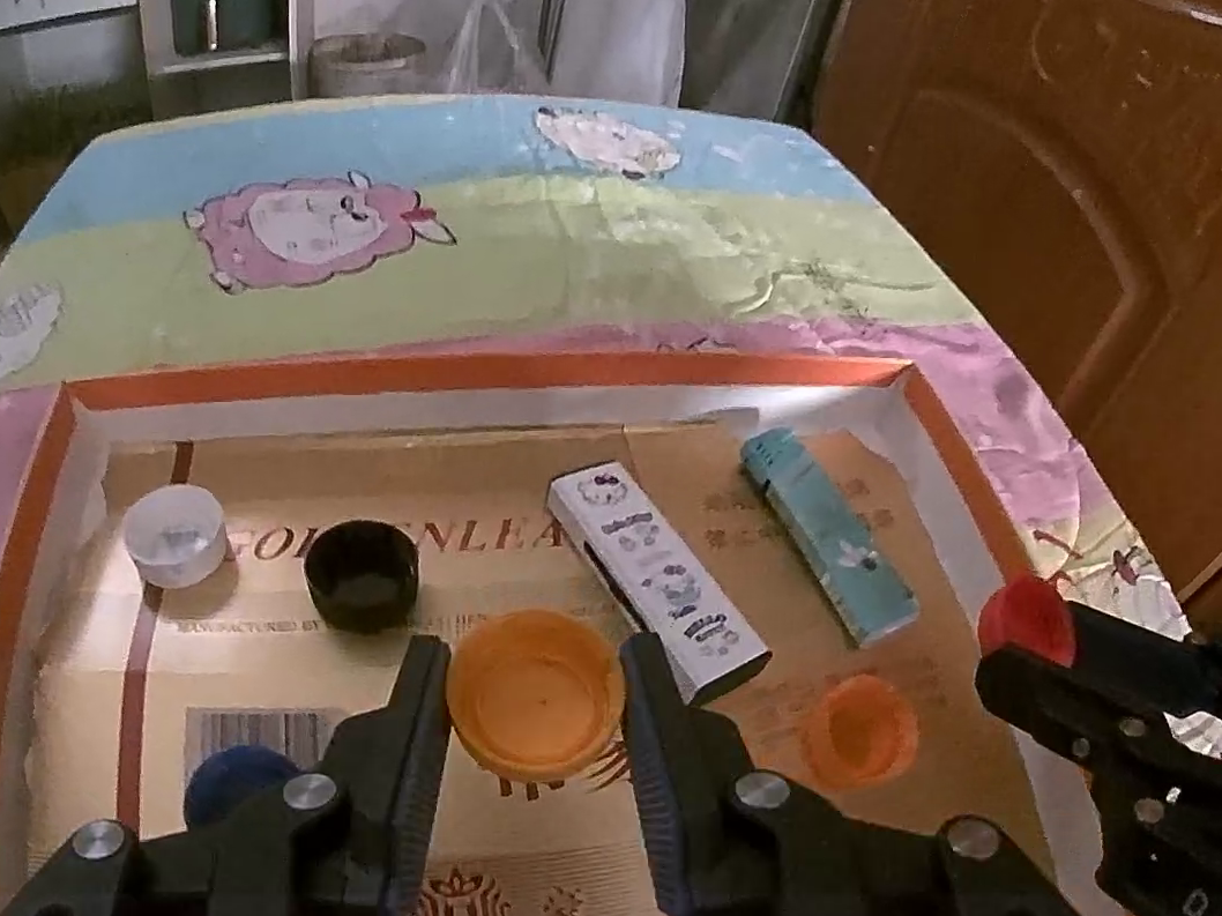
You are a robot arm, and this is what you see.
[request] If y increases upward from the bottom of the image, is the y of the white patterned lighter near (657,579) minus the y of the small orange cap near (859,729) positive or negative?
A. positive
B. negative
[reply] A
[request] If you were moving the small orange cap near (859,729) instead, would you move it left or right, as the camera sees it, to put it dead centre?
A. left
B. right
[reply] A
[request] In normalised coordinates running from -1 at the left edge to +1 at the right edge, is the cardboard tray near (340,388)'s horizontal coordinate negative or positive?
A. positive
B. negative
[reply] B
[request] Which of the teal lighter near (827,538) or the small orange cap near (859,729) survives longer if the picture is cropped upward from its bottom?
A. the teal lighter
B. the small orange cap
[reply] A
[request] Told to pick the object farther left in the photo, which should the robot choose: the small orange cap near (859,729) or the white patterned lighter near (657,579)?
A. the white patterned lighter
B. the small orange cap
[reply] A
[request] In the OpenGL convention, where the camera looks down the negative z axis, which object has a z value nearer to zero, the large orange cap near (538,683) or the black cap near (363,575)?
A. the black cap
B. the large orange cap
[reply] B
